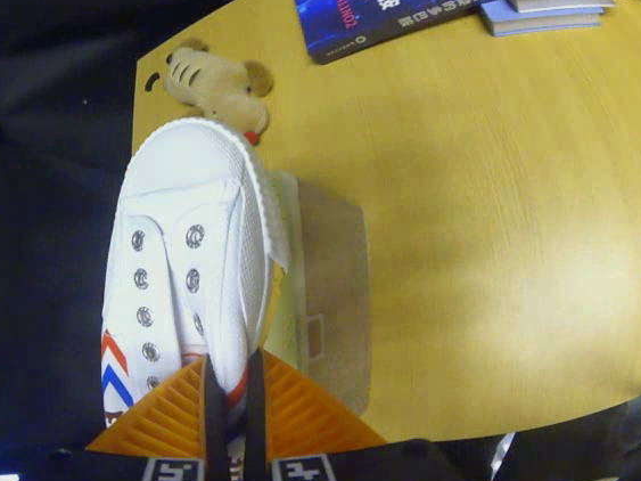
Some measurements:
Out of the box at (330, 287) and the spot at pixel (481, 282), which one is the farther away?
the spot at pixel (481, 282)
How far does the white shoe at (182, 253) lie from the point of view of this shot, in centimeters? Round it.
14 cm
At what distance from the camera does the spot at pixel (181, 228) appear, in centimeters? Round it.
14 cm
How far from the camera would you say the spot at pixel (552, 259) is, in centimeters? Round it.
32 cm
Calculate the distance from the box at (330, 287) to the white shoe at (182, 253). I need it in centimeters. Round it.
19 cm
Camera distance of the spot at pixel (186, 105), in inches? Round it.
23 in
